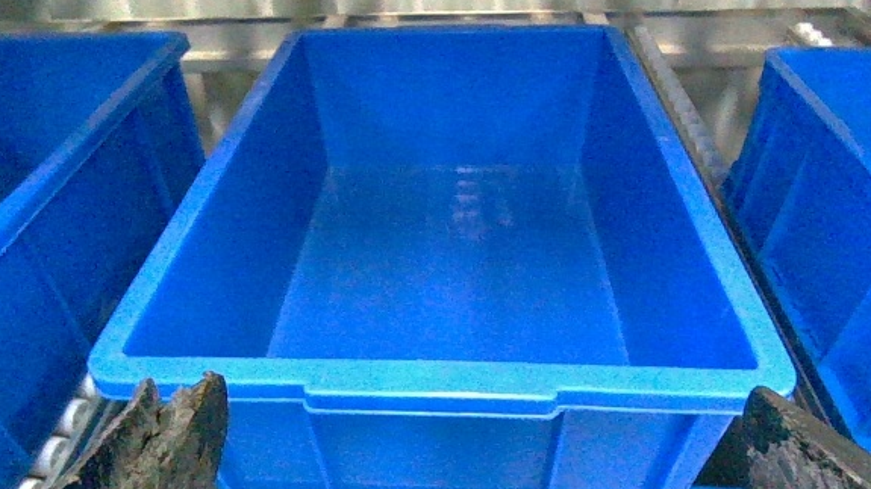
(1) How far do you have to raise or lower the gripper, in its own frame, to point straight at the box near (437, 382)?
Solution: 12.2 centimeters down
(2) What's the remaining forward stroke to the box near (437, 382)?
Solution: 14.5 centimeters
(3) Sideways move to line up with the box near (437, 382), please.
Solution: 0.8 centimeters left
